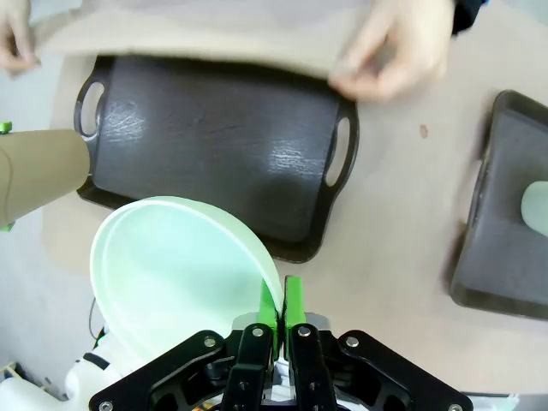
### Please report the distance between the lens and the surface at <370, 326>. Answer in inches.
Around 15.7 inches

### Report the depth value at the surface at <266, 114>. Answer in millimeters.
Around 377 millimeters

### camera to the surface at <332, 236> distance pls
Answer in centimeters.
Around 39.0 centimeters

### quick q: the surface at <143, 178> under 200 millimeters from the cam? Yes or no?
No

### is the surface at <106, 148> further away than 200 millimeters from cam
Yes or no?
Yes

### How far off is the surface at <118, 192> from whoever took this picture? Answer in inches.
Around 17.2 inches

